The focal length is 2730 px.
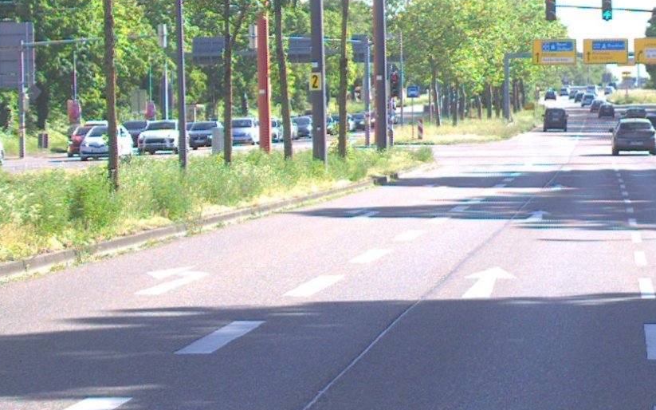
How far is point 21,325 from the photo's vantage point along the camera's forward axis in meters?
19.6

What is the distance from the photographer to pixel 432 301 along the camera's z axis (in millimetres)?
22395

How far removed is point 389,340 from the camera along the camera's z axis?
18.5m

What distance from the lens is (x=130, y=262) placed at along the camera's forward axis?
27.7 metres

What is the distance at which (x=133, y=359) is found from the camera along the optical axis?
55.6 feet

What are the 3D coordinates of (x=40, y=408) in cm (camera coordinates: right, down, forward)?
(-148, 104, 1417)

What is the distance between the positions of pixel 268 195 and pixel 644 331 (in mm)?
25213

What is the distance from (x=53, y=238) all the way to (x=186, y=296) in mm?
6029

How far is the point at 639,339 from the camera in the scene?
18638 mm

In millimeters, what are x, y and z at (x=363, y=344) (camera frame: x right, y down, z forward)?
(241, 925, 18263)

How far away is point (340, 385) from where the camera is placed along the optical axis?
606 inches

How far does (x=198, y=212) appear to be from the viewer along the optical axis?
1461 inches

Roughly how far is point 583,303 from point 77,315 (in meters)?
4.17

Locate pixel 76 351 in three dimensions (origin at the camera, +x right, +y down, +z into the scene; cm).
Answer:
(-160, 93, 1750)

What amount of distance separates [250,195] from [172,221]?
309 inches

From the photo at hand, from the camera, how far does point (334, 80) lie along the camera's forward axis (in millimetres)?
63528
